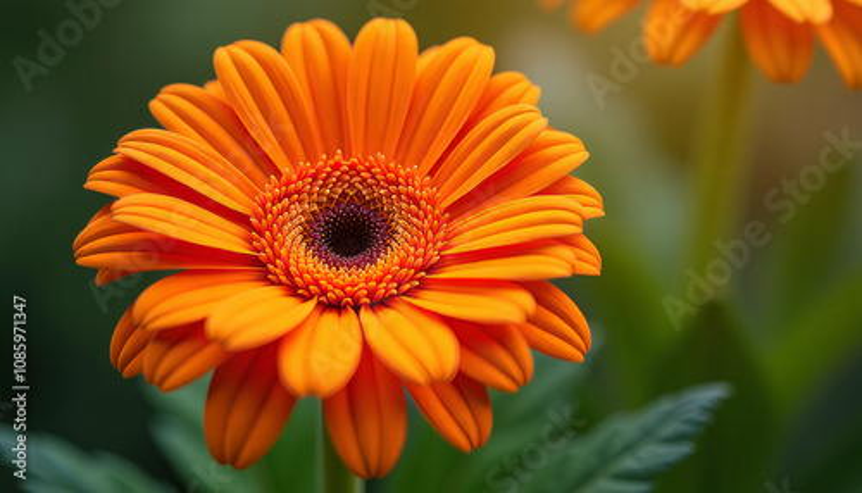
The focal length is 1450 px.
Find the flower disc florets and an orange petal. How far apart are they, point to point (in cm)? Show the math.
Flower disc florets: pixel (349, 230), depth: about 29.3 cm
Orange petal: pixel (143, 250), depth: about 25.2 cm
Offset in the image plane: about 3.4 cm
Depth offset = 29.3 - 25.2 = 4.1 cm
Distance = sqrt(offset in the image plane^2 + depth offset^2) = sqrt(3.4^2 + 4.1^2) = 5.3 cm
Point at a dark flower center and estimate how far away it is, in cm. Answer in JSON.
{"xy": [350, 235], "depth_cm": 29.2}
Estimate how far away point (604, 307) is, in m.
0.39
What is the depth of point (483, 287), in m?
0.26
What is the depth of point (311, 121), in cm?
28.2
